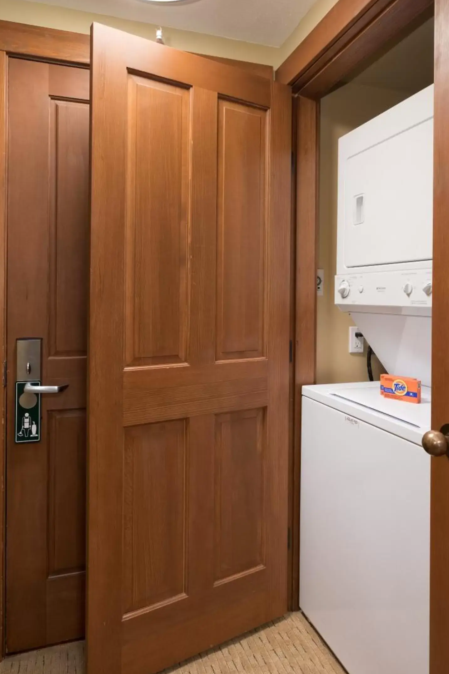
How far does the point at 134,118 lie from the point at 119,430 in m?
0.98

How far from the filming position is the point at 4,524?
1704 millimetres

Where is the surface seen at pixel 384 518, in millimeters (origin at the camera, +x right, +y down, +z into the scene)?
(457, 514, 1400)

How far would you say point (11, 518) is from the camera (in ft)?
5.66

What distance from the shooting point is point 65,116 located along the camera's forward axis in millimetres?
1687

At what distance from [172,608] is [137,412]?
0.68 meters

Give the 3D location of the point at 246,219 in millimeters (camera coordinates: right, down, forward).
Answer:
(81, -430, 1710)

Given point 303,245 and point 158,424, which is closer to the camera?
point 158,424

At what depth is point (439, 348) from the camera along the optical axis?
1.12 metres

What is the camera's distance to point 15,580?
5.71 feet

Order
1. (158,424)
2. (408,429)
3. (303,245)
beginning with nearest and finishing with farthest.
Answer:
(408,429) < (158,424) < (303,245)

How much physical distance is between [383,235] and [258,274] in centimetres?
47

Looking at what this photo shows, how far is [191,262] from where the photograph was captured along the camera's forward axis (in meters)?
1.59

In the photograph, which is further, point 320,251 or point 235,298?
point 320,251

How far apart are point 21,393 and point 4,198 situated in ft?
2.26

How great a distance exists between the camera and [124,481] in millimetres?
1527

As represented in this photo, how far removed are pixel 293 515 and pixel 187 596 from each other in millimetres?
508

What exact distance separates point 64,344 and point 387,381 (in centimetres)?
117

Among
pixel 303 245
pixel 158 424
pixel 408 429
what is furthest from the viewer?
pixel 303 245

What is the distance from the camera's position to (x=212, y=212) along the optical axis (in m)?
1.62

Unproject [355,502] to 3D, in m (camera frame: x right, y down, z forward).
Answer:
(0.41, 0.52, 1.55)

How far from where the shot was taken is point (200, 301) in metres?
1.61

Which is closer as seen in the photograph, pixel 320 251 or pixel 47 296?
pixel 47 296
